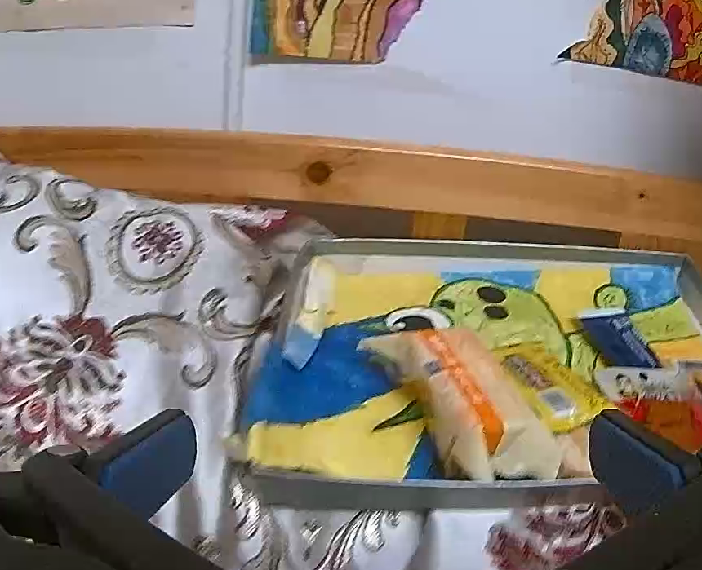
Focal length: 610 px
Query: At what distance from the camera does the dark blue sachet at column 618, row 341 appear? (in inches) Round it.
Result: Roughly 17 in
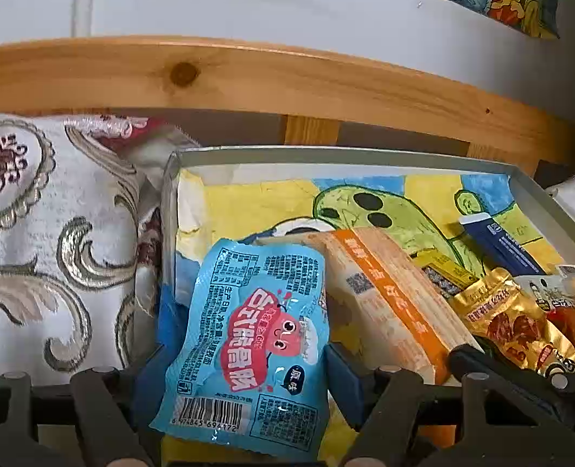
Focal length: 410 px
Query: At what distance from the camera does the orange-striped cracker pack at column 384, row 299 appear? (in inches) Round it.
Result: Roughly 7 in
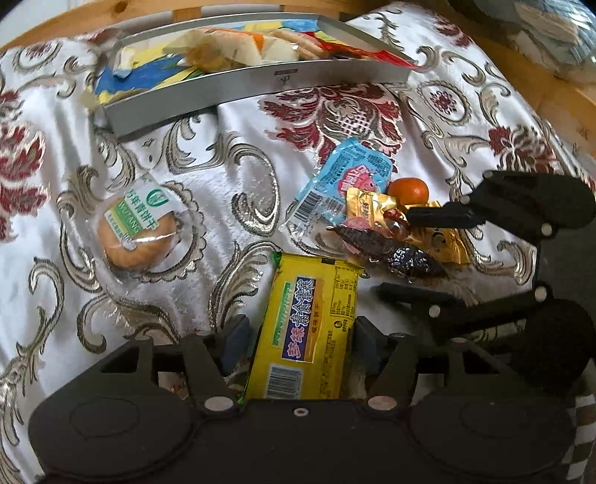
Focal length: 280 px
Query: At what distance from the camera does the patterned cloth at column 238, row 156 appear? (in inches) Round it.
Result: Roughly 7 in
